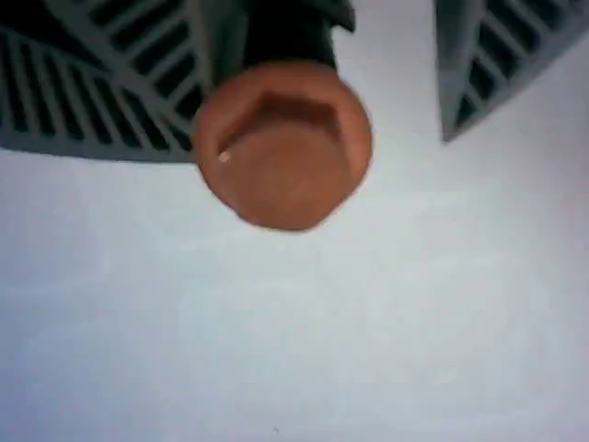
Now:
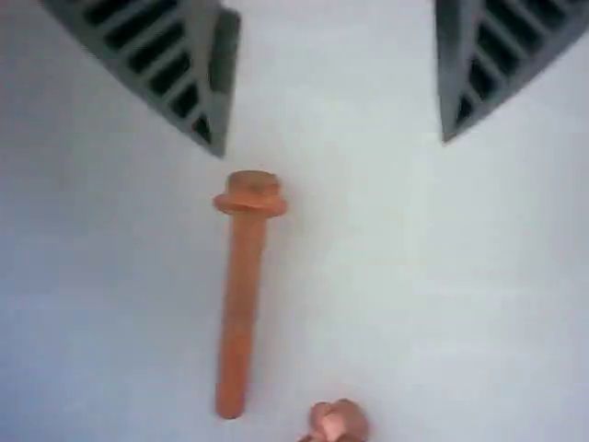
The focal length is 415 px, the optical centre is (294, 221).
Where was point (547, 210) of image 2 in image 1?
[378, 217]
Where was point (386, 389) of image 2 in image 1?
out of view
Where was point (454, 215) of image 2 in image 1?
[289, 245]
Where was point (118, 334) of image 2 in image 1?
out of view
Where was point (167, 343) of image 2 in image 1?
out of view
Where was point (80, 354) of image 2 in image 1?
out of view
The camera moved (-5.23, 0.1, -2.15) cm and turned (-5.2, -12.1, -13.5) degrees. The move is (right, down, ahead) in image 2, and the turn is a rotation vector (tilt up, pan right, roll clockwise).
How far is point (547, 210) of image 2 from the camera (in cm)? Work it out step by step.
In image 1: (378, 217)
Lens distortion: small
With the camera's turn undone = (378, 217) rotated by (5.2, 12.1, 13.5) degrees = (478, 210)
Parallax in x = 478 - 547 = -69 px
Pixels from centre = 478 - 294 = 184 px
Depth = (focal length * move right - pixels from centre * move ahead) / parallax = (415 * (-5.23) - 184 * (-2.15)) / (-69) = (-2170.45 - (-395.6)) / (-69) = -1774.85 / (-69) = 25.7 cm
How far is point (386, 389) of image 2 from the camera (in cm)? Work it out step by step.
In image 1: out of view, so can't triangulate
Estimated depth: about 23.7 cm
